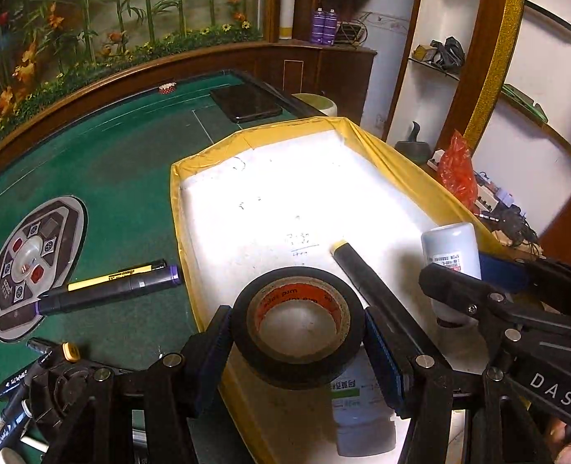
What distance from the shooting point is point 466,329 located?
13.2 cm

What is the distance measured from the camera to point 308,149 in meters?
0.244

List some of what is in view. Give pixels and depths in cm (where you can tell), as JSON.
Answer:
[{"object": "dark phone", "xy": [247, 102], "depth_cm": 36.8}, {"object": "black tape roll", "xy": [297, 368], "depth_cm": 9.0}, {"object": "black marker", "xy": [366, 284], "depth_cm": 16.0}, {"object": "round control panel", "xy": [31, 259]}]

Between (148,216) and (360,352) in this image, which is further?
(148,216)

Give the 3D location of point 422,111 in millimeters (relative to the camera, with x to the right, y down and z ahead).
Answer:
(692, -629, 1065)

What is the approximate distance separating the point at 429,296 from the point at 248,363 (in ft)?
0.319

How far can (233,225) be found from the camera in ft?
0.655

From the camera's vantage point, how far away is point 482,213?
78.5cm

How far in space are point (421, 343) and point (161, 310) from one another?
17.2cm

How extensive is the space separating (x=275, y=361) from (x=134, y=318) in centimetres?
11.9

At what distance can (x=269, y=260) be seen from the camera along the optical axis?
0.594 feet

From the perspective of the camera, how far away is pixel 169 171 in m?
0.259

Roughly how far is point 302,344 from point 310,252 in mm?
69

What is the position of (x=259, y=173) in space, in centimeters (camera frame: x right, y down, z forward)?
(-2.4, -5.4, 23.1)

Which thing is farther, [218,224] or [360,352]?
[218,224]

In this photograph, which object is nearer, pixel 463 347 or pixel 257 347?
pixel 257 347

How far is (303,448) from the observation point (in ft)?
0.333

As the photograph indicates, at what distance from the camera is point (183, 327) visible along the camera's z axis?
0.150 meters
